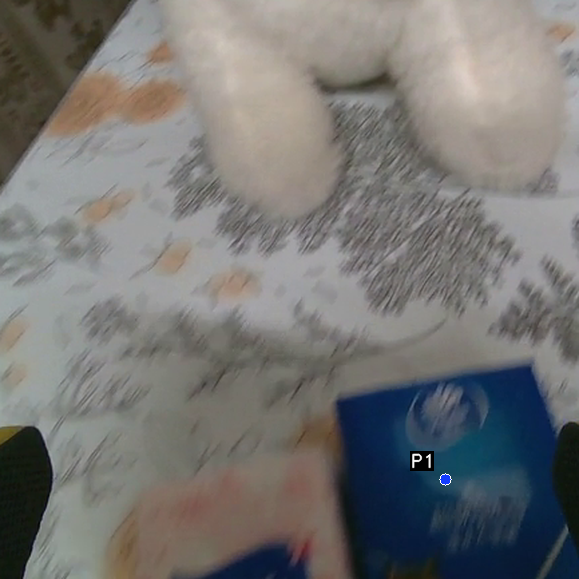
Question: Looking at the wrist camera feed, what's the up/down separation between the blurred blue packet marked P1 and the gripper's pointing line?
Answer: down: 1.1 in

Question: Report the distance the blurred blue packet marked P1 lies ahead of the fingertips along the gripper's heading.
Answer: about 0.7 in

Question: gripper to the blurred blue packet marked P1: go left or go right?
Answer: right

